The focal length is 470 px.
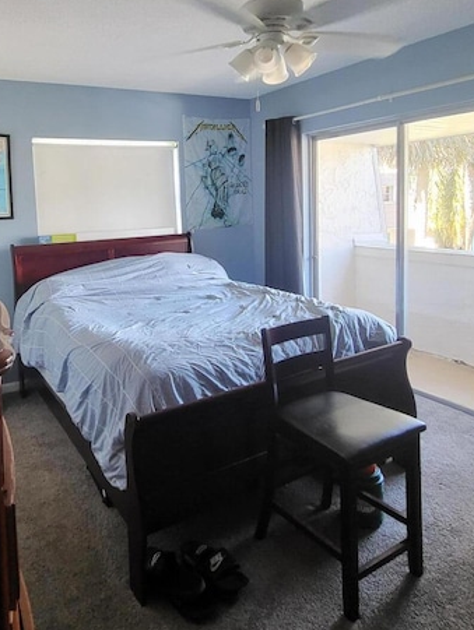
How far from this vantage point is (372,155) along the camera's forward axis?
4306mm

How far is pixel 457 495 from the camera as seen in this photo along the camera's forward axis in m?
2.64

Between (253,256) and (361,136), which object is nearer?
(361,136)

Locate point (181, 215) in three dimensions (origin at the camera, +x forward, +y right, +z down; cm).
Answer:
(435, -55, -98)

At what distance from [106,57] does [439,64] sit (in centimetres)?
225

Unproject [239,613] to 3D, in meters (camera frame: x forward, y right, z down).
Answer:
(1.91, -0.01, 1.03)

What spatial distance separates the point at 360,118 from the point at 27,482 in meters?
3.42

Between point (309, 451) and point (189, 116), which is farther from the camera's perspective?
point (189, 116)

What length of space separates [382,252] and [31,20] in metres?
3.63

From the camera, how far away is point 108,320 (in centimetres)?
282

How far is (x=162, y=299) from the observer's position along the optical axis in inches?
131

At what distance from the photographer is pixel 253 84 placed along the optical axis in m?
3.97

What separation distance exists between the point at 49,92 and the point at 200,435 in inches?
118

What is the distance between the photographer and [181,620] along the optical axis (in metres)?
1.88

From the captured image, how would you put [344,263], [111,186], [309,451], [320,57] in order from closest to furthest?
[309,451], [320,57], [111,186], [344,263]

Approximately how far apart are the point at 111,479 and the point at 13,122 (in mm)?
2821

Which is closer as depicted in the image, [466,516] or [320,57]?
[466,516]

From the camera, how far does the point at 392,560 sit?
2116 mm

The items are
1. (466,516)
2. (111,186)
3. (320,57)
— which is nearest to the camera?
(466,516)

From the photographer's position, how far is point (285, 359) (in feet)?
7.25

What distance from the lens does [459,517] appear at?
8.11 feet

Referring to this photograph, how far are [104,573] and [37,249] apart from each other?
94.3 inches

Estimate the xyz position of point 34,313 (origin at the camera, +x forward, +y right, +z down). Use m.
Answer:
(3.26, -1.46, -0.03)
